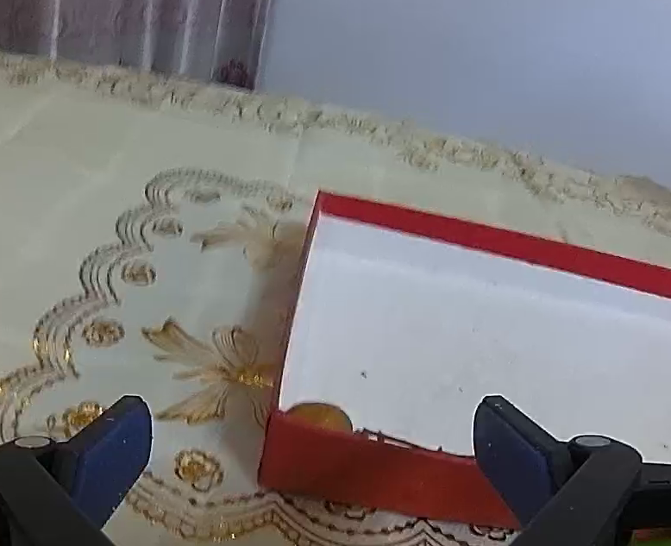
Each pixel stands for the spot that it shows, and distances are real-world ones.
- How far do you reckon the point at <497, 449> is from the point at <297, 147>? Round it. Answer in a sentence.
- The segment joining the point at <497, 449> and the point at <297, 147> has a length of 0.41 meters.
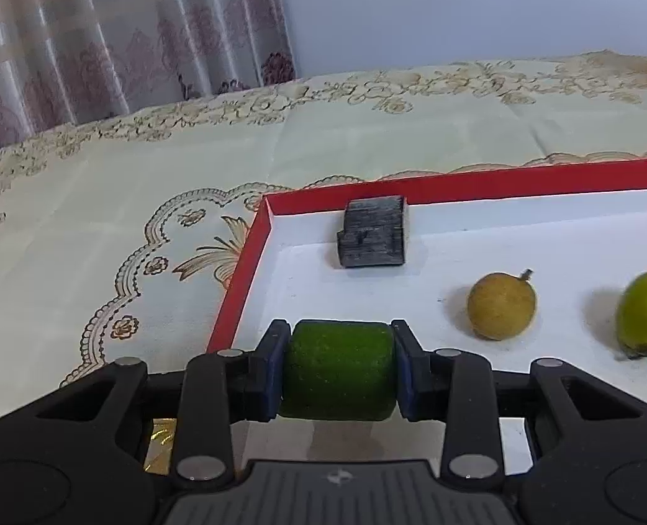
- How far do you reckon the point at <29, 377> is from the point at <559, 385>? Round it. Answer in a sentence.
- The segment joining the point at <29, 377> and the point at <559, 385> has a length of 0.26 meters.
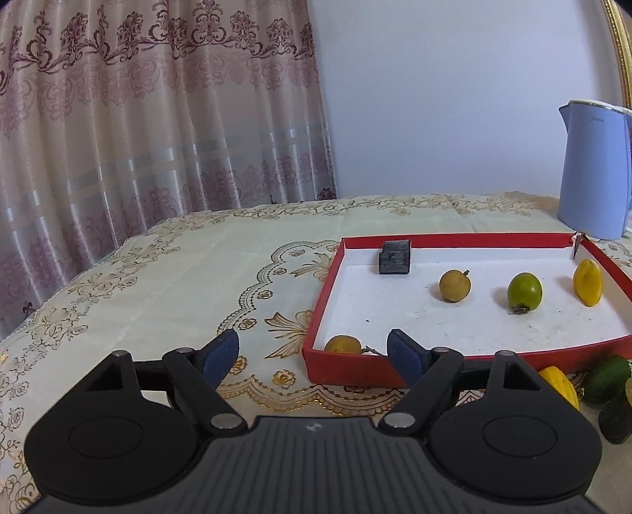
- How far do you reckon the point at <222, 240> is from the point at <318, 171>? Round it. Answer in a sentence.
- The segment joining the point at <222, 240> and the point at <318, 171> has a length of 0.95 meters.
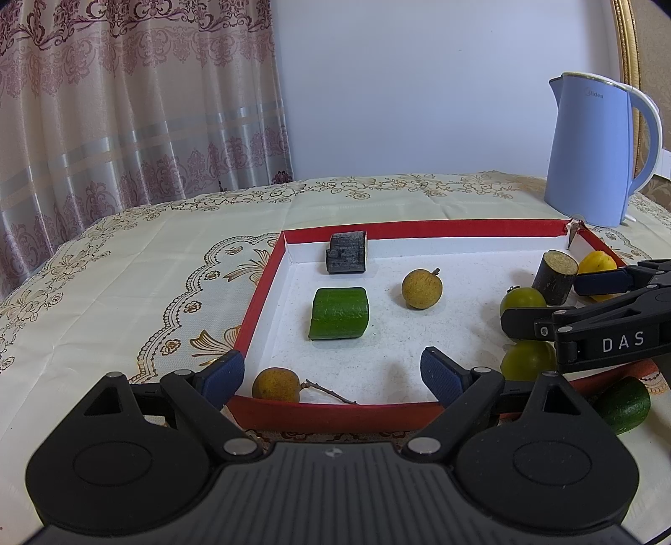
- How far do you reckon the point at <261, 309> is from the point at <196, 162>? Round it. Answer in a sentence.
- The segment joining the point at <261, 309> and the point at <196, 162> has a length of 0.86 meters.
